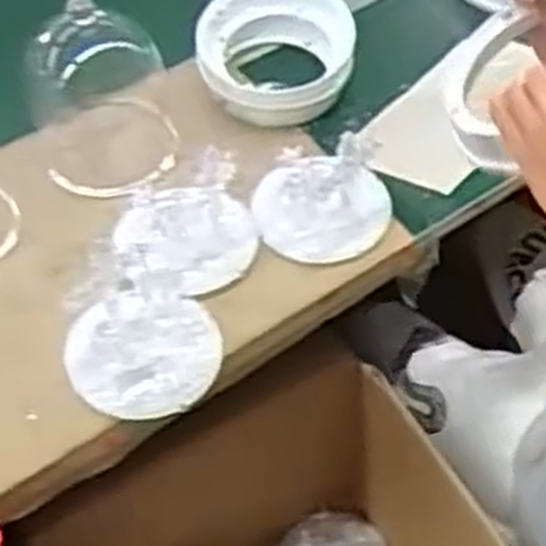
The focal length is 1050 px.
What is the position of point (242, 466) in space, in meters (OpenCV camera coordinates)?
(-0.041, 0.254, 1.367)

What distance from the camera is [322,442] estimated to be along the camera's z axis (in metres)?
1.367

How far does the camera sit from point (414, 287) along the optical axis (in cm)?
103.2

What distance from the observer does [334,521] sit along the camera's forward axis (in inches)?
49.88

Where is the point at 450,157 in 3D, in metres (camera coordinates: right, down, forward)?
(0.179, -0.116, 1.059)

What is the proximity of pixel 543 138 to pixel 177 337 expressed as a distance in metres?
0.392

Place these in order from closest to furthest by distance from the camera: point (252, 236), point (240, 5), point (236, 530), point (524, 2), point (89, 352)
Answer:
point (524, 2), point (89, 352), point (252, 236), point (240, 5), point (236, 530)

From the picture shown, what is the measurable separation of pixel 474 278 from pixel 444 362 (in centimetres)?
16.3

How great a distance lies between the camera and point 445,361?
3.637 feet

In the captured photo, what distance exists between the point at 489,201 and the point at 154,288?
1.168 ft

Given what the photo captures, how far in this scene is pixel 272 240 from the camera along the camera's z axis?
1.017 meters

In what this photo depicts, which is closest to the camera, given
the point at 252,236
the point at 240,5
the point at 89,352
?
the point at 89,352

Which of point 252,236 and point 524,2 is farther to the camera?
point 252,236

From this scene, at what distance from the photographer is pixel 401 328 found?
1.173m

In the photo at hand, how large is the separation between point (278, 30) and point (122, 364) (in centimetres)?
46.7

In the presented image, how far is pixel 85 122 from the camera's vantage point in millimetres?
1143

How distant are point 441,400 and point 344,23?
0.448 metres

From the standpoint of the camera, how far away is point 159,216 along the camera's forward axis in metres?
0.980

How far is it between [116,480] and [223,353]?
16.5cm

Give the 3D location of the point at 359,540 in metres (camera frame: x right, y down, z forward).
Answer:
(0.103, 0.319, 1.227)

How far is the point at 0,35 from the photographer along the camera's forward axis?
124.4cm

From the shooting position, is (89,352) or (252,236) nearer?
(89,352)

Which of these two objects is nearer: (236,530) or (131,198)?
(131,198)
